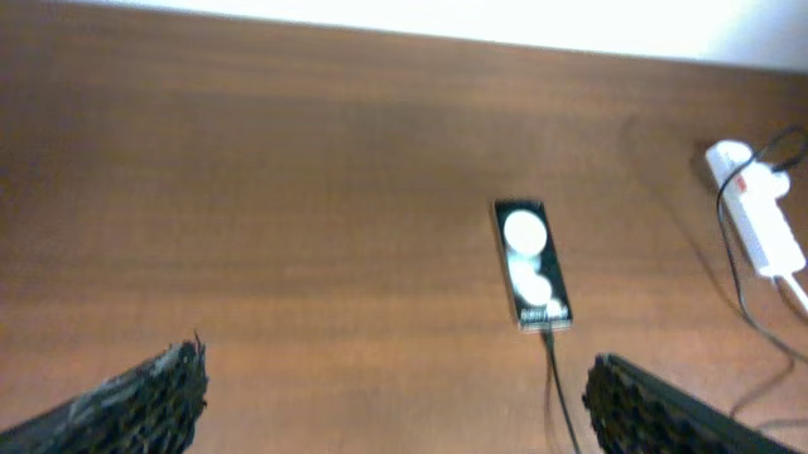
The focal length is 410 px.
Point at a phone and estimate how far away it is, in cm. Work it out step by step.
Location: (528, 256)
Endpoints: (516, 199), (546, 330)
Size in the image = √((546 - 516)² + (330 - 199)²) = 134 px
Real size ≈ 17.1 cm
Distance = focal length × real size / size in the image = 410 × 17.1 / 134 = 52.3 cm
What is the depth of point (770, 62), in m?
0.77
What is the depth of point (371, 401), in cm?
41.2
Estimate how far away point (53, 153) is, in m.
0.46
